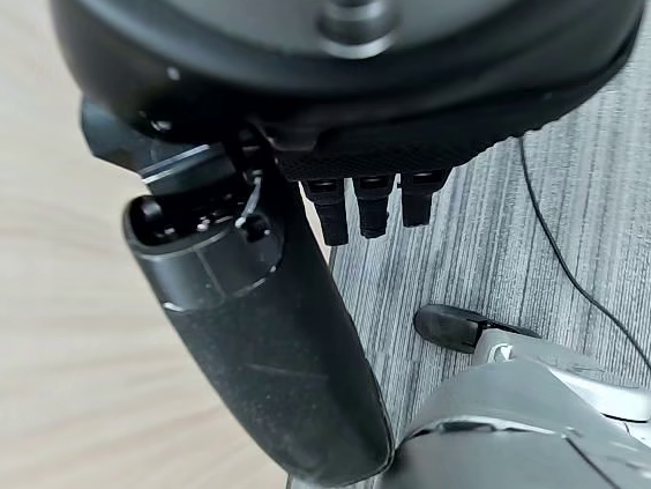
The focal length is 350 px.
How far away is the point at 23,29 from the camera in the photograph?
253mm

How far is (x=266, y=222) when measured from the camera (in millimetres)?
64

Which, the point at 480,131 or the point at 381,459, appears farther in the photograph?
the point at 381,459

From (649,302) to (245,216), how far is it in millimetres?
655

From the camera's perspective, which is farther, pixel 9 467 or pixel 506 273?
pixel 506 273

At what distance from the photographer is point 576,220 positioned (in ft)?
1.789

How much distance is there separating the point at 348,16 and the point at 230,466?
22.32 inches

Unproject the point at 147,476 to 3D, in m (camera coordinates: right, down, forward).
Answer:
(-0.188, 0.244, 0.357)

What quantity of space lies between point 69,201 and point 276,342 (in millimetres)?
302

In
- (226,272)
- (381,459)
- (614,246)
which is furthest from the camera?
(614,246)

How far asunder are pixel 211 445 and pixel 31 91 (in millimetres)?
419

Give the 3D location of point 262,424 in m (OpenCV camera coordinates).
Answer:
(-0.014, 0.039, 0.074)

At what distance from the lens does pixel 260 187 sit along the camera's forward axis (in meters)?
0.065

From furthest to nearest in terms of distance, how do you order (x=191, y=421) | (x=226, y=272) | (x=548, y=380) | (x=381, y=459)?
(x=191, y=421) → (x=548, y=380) → (x=381, y=459) → (x=226, y=272)

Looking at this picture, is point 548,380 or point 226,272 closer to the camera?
point 226,272

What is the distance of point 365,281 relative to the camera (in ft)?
2.178

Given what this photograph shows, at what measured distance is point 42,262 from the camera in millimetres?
274

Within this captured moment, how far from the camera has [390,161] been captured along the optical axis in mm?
69

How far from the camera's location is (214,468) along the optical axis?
44.6cm

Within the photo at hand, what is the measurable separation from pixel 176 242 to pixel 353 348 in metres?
0.047

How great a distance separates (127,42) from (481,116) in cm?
5.1

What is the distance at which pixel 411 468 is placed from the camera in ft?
0.336

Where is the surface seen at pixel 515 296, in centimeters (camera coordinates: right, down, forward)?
(30.6, 8.4, 55.9)
